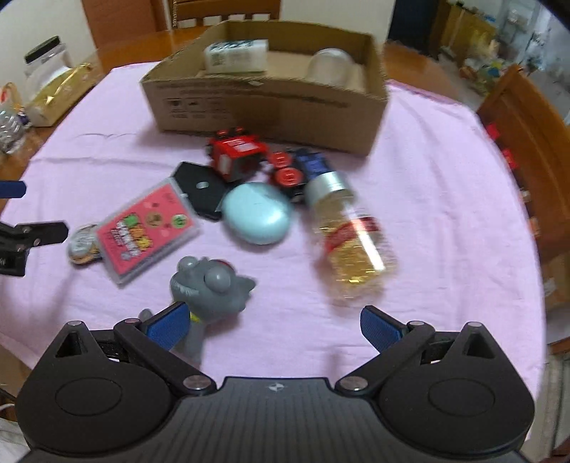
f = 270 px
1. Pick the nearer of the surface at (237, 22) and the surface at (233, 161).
The surface at (233, 161)
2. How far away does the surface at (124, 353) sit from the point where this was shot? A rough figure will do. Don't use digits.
Seventy-eight millimetres
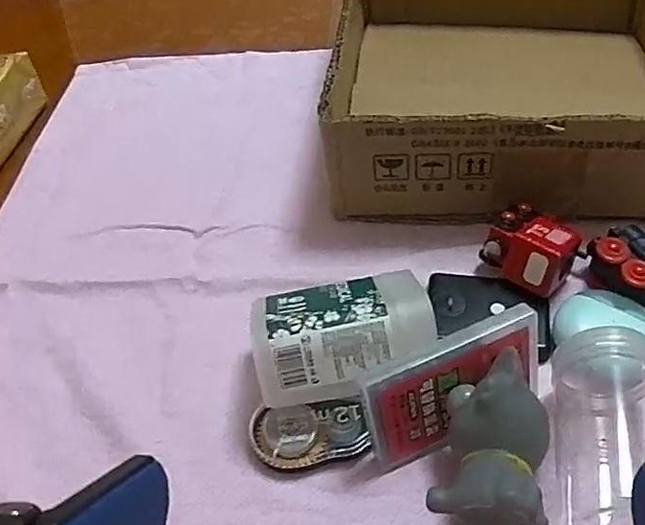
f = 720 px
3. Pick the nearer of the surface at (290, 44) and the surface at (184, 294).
The surface at (184, 294)
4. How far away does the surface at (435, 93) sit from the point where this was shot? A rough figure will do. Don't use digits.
Five hundred thirteen millimetres
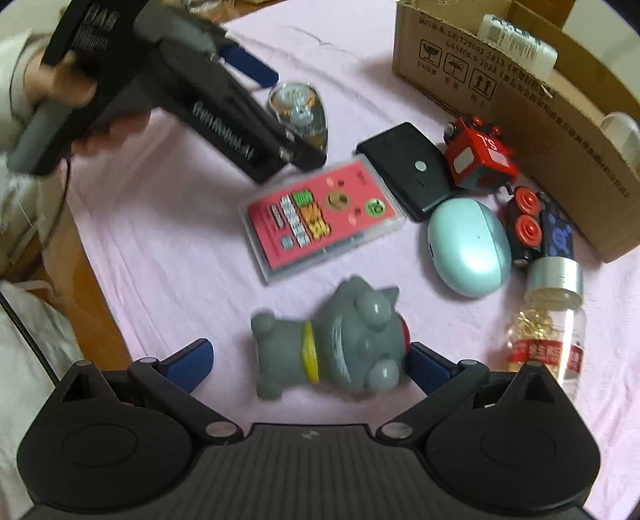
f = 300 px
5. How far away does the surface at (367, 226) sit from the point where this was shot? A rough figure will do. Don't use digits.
One hundred sixty-four millimetres
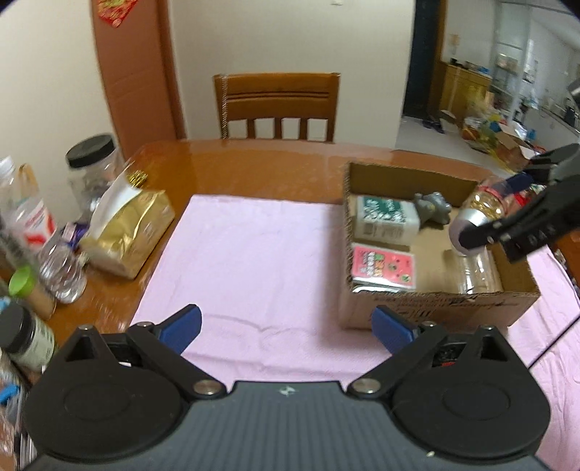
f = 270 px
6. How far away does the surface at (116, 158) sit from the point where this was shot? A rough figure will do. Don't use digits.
Three hundred sixty-seven millimetres
